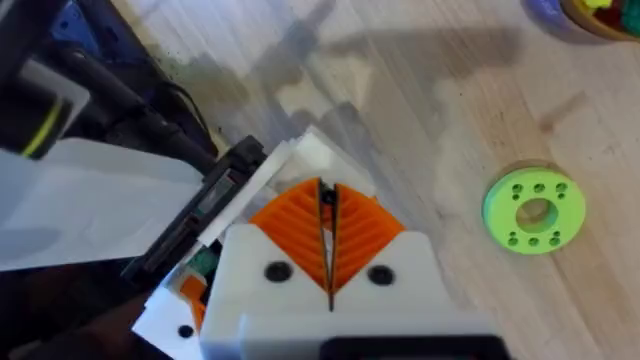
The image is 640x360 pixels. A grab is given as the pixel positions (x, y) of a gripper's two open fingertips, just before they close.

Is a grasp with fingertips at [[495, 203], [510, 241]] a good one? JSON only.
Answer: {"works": false, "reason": "too_narrow"}

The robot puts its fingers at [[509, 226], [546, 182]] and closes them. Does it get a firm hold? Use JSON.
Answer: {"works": false, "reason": "too_narrow"}

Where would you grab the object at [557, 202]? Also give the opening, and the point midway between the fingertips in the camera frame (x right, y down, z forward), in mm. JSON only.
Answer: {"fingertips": [[484, 240], [528, 208]], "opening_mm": 54, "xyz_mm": [186, 52, 374]}

